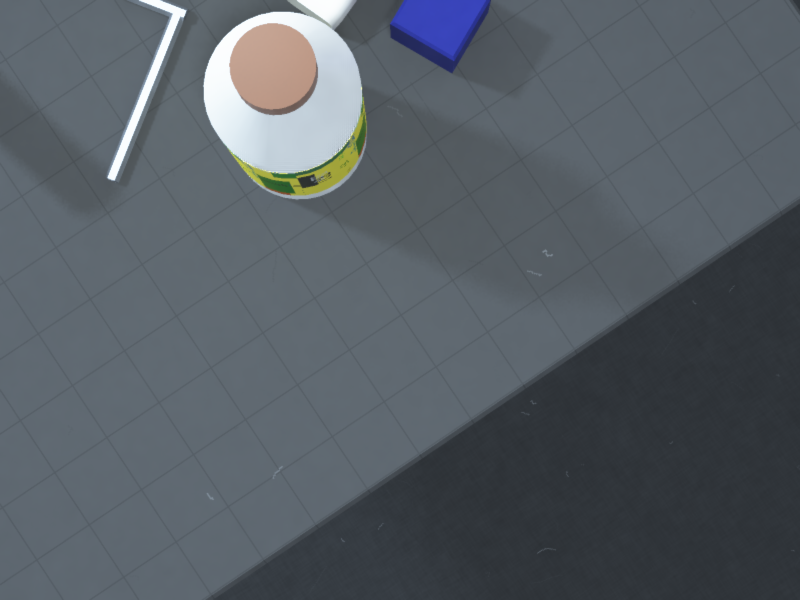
the spot at <533, 437> depth estimate (m) ... 1.447
the hex key at <149, 82> distance to camera (m) ... 0.727
larger camera distance the spot at <762, 401> or the spot at <265, 151> ... spot at <762, 401>
the spot at <679, 58> range from camera (m) ... 0.733
depth excess of the spot at <342, 307> over the bottle at <288, 104> (m) ... 0.152
depth of the spot at <448, 43> (m) ... 0.702
